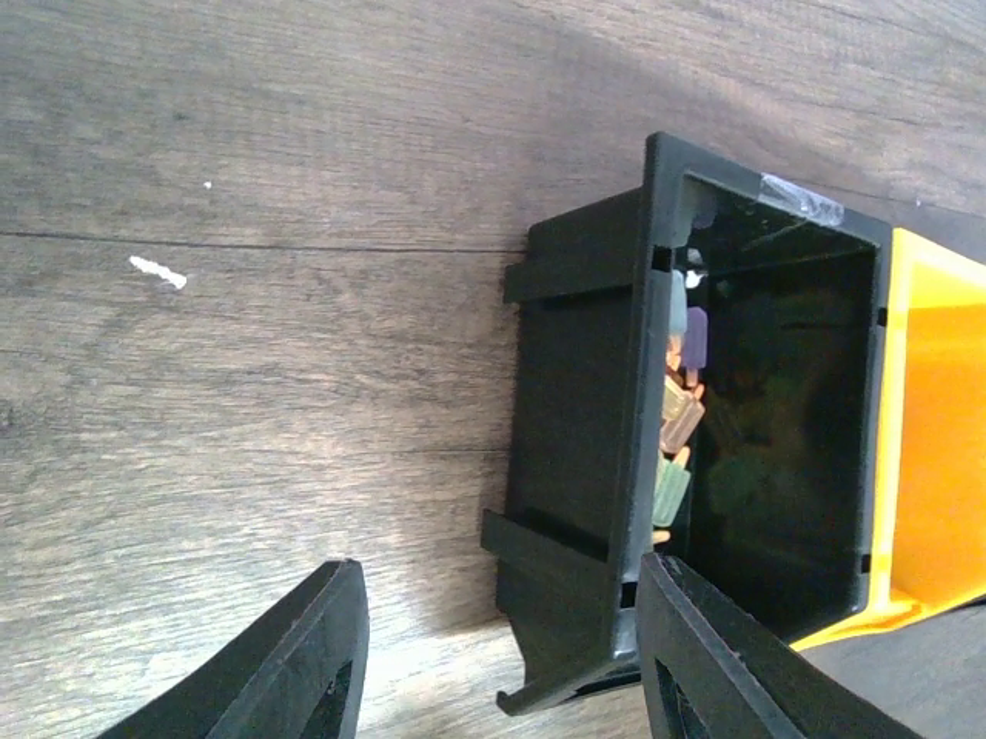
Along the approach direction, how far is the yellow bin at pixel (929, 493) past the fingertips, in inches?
7.0 inches

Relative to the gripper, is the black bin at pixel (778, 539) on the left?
no

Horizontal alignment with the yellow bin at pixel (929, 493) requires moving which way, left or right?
right

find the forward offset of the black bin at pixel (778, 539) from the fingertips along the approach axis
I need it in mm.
118 millimetres

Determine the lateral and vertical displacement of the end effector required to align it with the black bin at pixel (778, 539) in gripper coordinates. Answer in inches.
right: 4.4 inches and down: 3.5 inches

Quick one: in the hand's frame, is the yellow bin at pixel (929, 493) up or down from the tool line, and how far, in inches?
down: 4.3 inches

